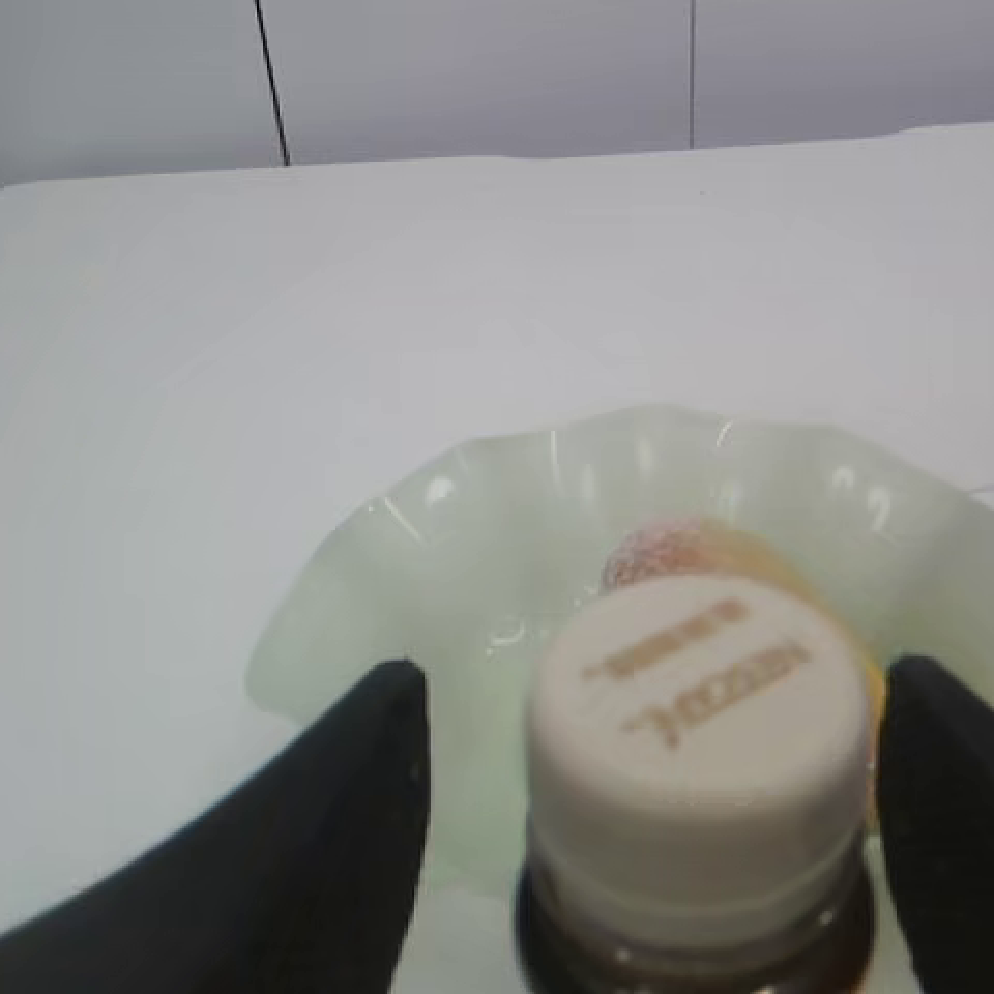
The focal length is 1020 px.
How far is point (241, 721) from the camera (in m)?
0.325
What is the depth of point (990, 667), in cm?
28.1
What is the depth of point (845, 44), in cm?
100.4
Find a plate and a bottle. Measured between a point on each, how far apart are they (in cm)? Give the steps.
Plate: at (460, 568), depth ≈ 33.7 cm
Bottle: at (700, 729), depth ≈ 8.8 cm
Gap in the image plane ≈ 6.5 cm
Depth gap = 33.7 − 8.8 = 24.9 cm
Straight-line distance = √(gap in the image plane² + depth gap²) = √(6.5² + 24.9²) = 25.7 cm
